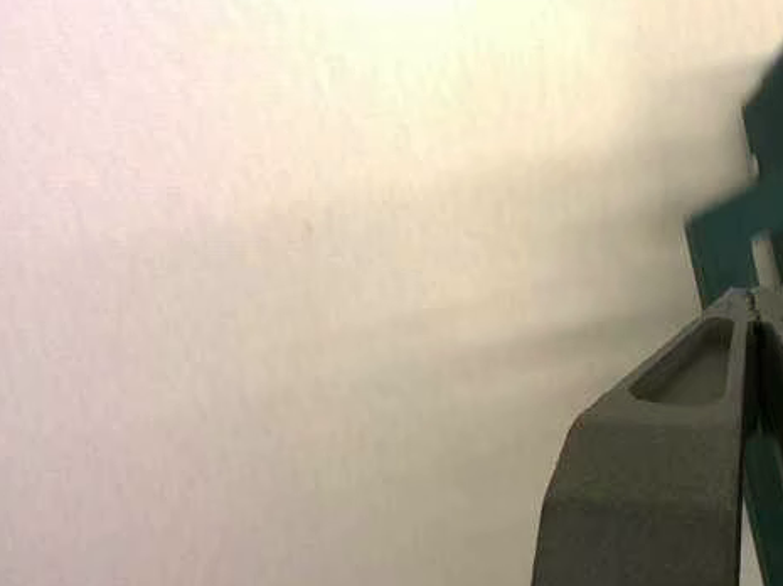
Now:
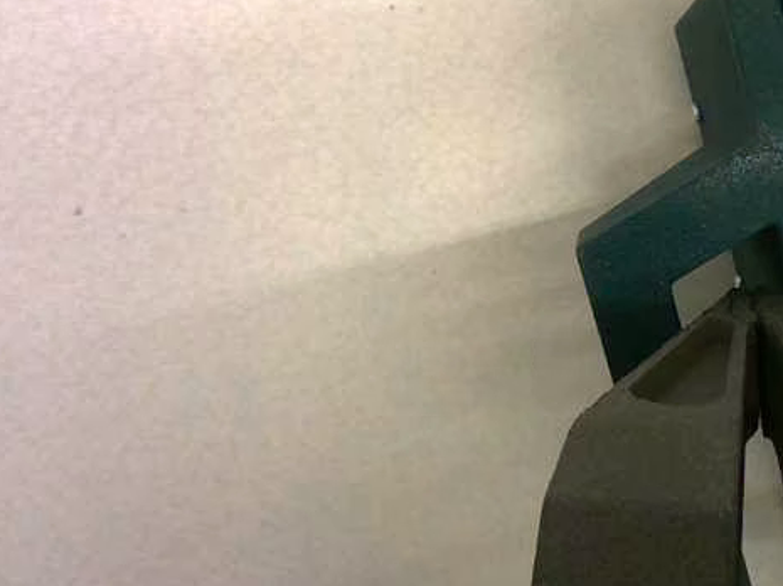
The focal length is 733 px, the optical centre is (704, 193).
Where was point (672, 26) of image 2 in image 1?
[740, 107]
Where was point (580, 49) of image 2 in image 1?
[670, 117]
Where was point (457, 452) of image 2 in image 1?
[559, 423]
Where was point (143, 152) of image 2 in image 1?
[354, 178]
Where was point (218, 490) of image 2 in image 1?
[372, 444]
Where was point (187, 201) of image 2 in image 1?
[380, 214]
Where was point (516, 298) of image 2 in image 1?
[613, 301]
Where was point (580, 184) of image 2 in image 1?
[666, 215]
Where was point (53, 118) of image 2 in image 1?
[296, 151]
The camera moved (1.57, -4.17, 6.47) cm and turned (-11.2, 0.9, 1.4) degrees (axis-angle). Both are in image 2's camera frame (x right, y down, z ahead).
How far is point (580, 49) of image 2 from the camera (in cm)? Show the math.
Same point in image 1: (670, 117)
Lens distortion: small
With the camera's turn undone = (670, 117) rotated by (11.2, -0.9, -1.4) degrees = (653, -32)
Shift in y = -32 - 49 = -81 px
Pixels from centre = -32 - 193 = -225 px
Depth = (focal length · move down - pixels from centre · move ahead) / shift = (733 · (-4.17) - (-225) · 6.47) / (-81) = (-3056.61 - (-1455.75)) / (-81) = -1600.86 / (-81) = 19.8 cm
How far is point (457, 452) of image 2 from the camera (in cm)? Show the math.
Same point in image 1: (559, 423)
Lens distortion: small
With the camera's turn undone = (559, 423) rotated by (11.2, -0.9, -1.4) degrees = (557, 277)
Shift in y = 277 - 452 = -175 px
Pixels from centre = 277 - 193 = 84 px
Depth = (focal length · move down - pixels from centre · move ahead) / shift = (733 · (-4.17) - 84 · 6.47) / (-175) = (-3056.61 - 543.48) / (-175) = -3600.09 / (-175) = 20.6 cm
